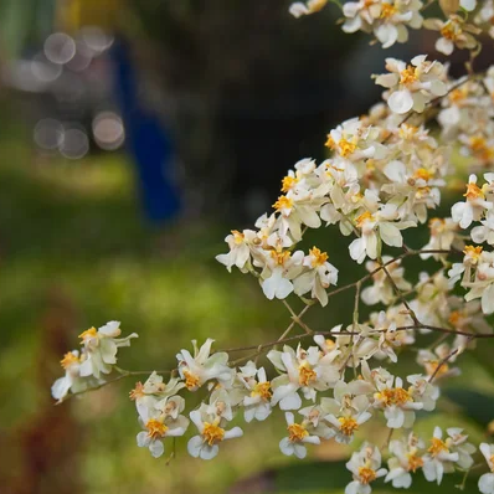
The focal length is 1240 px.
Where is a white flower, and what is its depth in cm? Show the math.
Pixel: (300, 375)
Opposite edges: (272, 394), (338, 353)
Span in the image = √((338 − 272)² + (394 − 353)²) = 78 px
Physical span ≈ 1.6 cm
Depth = focal length × physical span / span in the image = 1240 × 1.6 / 78 = 25.4 cm
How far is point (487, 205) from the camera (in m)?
0.254
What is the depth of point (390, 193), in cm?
27.0
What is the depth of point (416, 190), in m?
0.268
